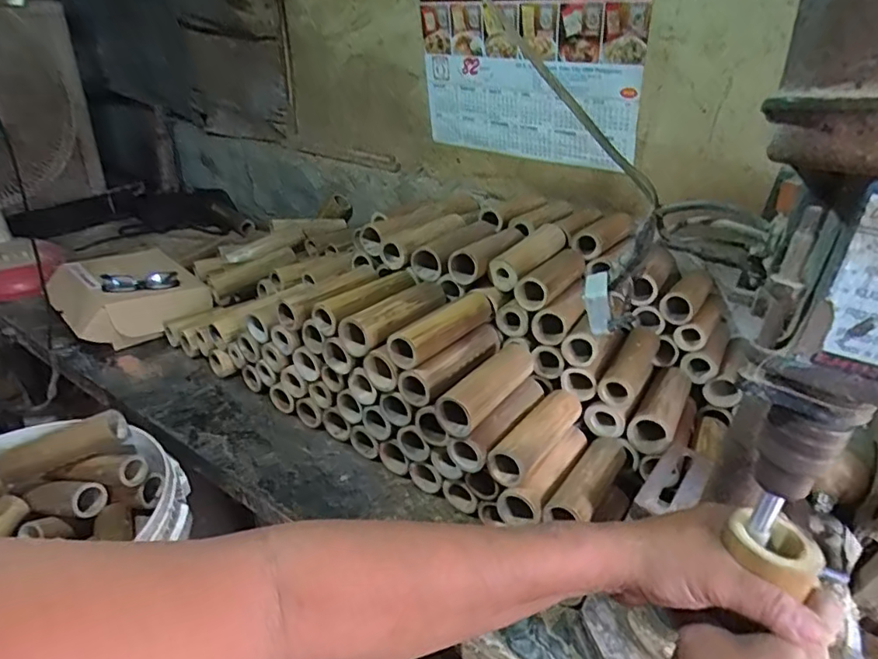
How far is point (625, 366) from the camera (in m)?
0.779
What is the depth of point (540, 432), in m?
0.688
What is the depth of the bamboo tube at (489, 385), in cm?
71.5
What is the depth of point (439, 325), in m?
0.729
